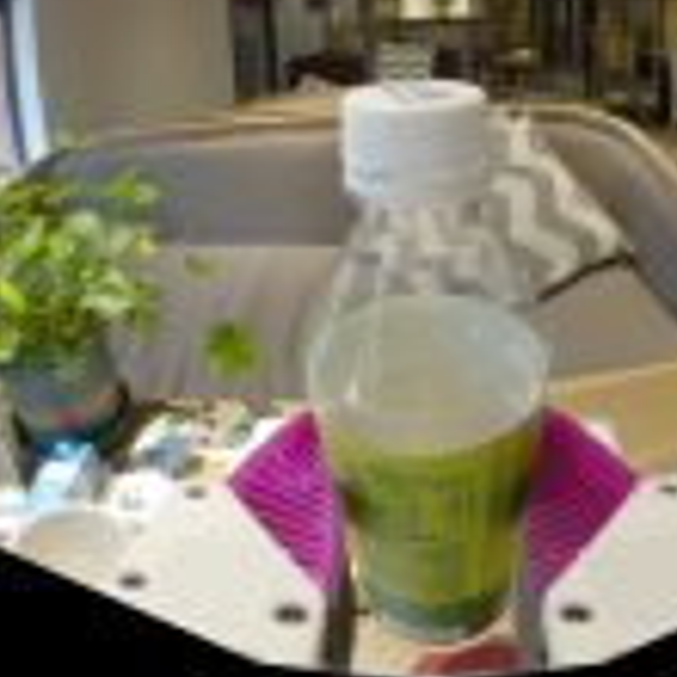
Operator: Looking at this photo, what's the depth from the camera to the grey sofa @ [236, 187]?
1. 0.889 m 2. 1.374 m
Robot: 2
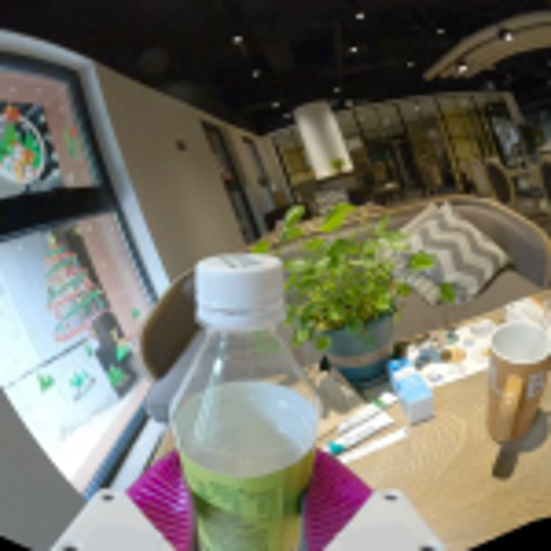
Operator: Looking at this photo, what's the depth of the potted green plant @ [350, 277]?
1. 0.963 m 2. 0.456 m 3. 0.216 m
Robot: 2
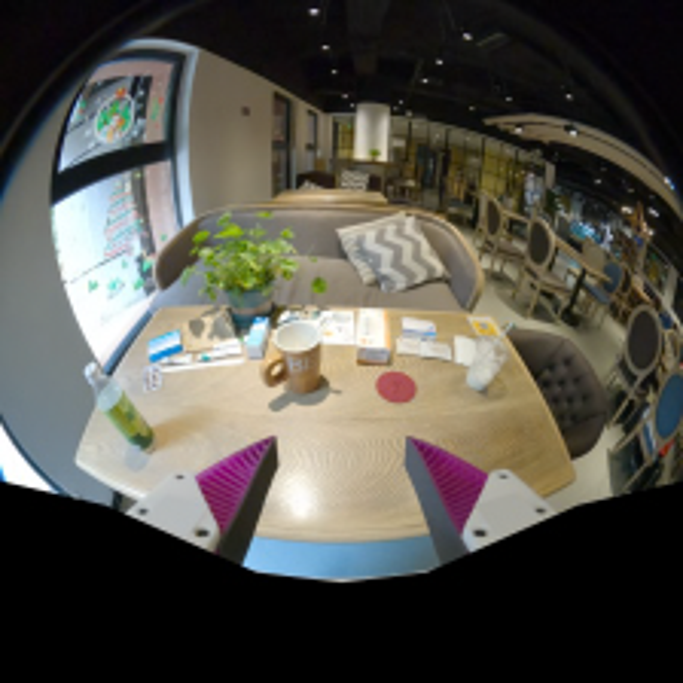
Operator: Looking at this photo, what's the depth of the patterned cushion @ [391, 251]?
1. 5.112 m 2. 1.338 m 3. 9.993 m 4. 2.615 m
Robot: 2
